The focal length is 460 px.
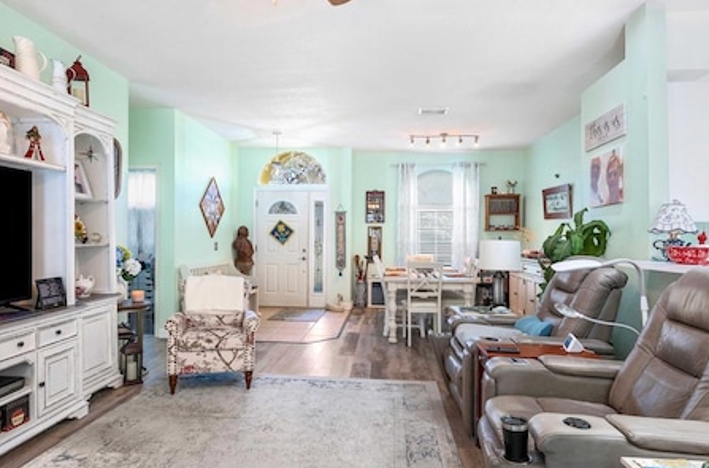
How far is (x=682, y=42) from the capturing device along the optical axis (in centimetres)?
305

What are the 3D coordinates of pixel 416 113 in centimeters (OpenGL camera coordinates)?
(72, 142, -552)

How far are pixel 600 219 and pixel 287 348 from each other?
3247 mm

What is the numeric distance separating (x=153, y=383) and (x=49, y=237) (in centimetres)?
148

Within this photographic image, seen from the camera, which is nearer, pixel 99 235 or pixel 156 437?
pixel 156 437

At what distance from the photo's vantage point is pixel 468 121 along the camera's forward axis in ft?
19.4

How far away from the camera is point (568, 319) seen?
10.0 ft

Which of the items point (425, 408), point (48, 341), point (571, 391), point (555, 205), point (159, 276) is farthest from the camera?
point (555, 205)

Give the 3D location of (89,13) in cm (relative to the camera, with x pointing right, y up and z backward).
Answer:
(-176, 146, -305)

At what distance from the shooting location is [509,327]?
3536 mm

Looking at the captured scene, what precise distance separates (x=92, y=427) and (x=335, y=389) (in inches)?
67.5

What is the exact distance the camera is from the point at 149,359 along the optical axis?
4426 millimetres

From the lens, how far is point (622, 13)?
310 centimetres

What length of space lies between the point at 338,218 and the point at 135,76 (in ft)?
13.3

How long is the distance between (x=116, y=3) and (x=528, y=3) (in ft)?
8.52

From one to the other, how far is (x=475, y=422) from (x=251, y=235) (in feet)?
18.7

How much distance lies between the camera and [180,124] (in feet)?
18.1

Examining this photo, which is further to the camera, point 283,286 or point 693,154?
point 283,286

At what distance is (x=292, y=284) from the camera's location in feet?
25.5

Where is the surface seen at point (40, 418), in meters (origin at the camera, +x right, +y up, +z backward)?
(-1.86, -1.09, -2.59)

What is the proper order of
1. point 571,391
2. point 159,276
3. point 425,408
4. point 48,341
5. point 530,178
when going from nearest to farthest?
point 571,391 → point 48,341 → point 425,408 → point 159,276 → point 530,178

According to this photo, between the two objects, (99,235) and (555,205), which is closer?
(99,235)

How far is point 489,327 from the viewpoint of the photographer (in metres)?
3.45
